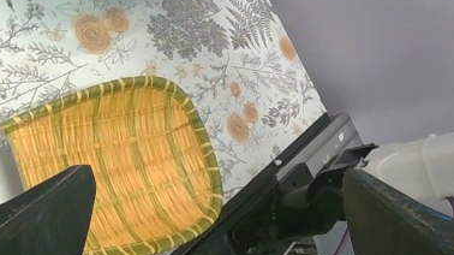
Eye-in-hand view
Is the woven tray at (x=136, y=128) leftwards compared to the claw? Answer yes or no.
yes

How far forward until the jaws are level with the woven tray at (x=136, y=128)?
about 21.8 cm

